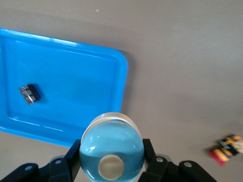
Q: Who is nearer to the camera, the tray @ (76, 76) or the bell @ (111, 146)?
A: bell
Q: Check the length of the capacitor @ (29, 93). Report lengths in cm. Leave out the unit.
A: 4.5
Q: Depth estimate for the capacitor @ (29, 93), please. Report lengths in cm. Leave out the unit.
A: 34.7
